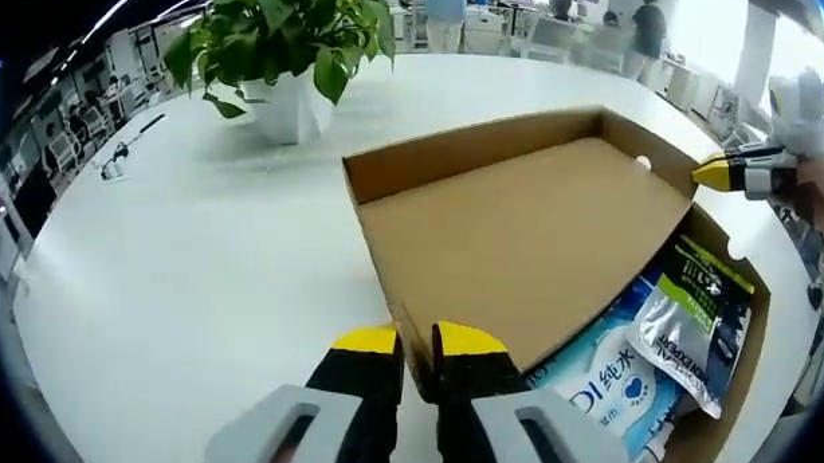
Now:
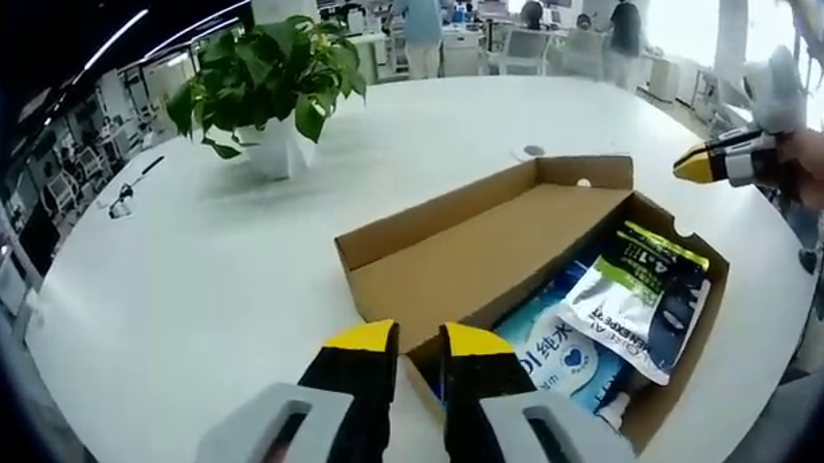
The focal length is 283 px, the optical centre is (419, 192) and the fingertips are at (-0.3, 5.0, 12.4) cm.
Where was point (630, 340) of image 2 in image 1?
[691, 370]
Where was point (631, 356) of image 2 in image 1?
[692, 387]
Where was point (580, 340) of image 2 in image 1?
[642, 368]
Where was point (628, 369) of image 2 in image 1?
[680, 399]
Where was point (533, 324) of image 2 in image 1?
[595, 348]
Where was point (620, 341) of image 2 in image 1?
[683, 371]
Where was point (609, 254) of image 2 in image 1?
[671, 271]
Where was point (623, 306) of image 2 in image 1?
[685, 332]
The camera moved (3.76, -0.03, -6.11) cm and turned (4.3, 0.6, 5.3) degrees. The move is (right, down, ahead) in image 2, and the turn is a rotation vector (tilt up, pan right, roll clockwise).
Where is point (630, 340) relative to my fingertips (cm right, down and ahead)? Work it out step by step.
In image 1: (691, 370)
Lens distortion: too large to triangulate
Depth by eye ~ 14.7 cm
Right of the camera ~ 15.9 cm
Down from the camera ~ 11.2 cm
From the fingertips = (right, down, depth) - fingertips = (15.9, 11.2, 14.7) - (-0.3, 5.0, 12.4) = (16.2, 6.2, 2.3) cm
Would the fingertips close on that exact spot? no
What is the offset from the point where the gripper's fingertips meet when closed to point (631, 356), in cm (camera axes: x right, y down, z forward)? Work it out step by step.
In image 1: (692, 387)
Lens distortion: too large to triangulate
Depth by eye ~ 13.4 cm
Right of the camera ~ 15.2 cm
Down from the camera ~ 11.7 cm
From the fingertips = (right, down, depth) - fingertips = (15.2, 11.7, 13.4) - (-0.3, 5.0, 12.4) = (15.5, 6.7, 1.0) cm
Would the fingertips close on that exact spot? no
